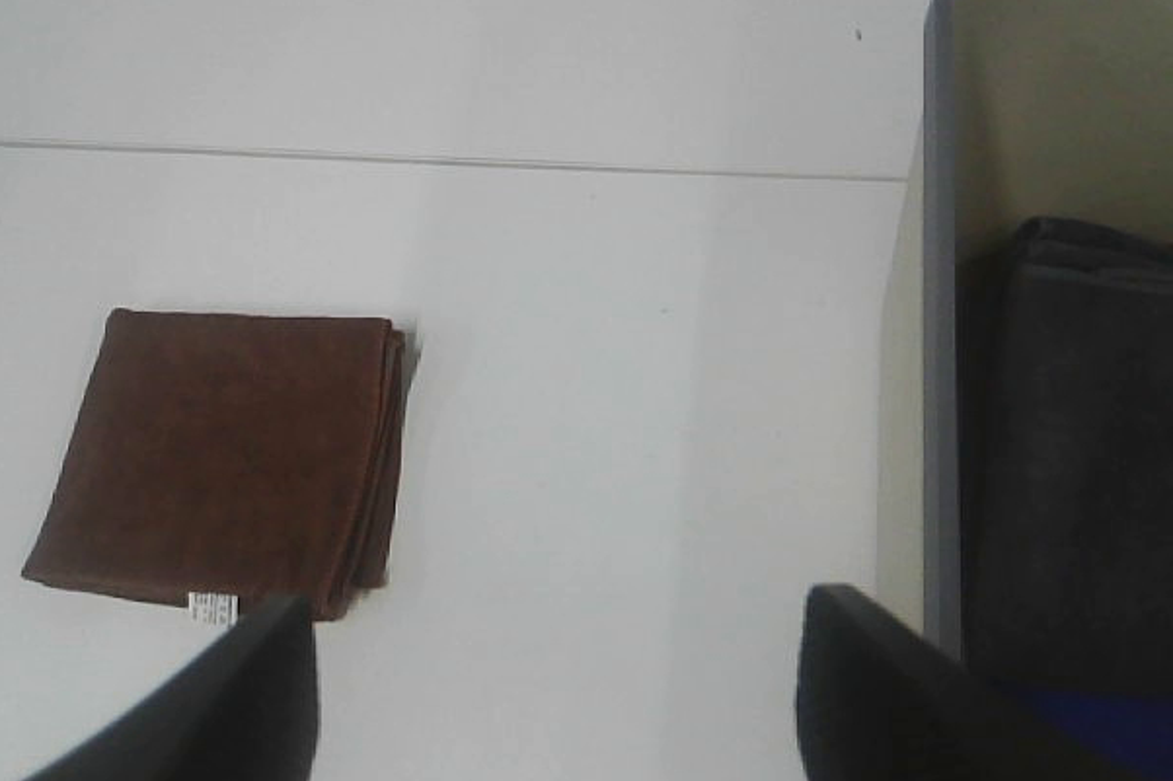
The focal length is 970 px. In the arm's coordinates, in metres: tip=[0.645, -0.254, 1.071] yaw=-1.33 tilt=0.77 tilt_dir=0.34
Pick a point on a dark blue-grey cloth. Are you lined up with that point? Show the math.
Dark blue-grey cloth: pixel (1068, 460)
Spot straight below the gripper: (605, 778)
Error right in the image ≈ 0.193 m
Error up in the image ≈ 0.118 m
Image right, in the arm's axes = (cos(yaw), sin(yaw)) = (cos(-1.33), sin(-1.33)) = (0.238, -0.971)
Image up, in the arm's axes = (-sin(yaw), cos(yaw)) = (0.971, 0.238)
Move = error right × image right + error up × image up = 0.193 × (0.238, -0.971) + 0.118 × (0.971, 0.238) = (0.161, -0.159) m
New position = tip + move = (0.645, -0.254) + (0.161, -0.159) = (0.806, -0.413) m
Length of the move = √(0.161² + (-0.159)²) = 0.226 m
Lined up (within 0.02 m)? 0.226 ≥ 0.02, so no
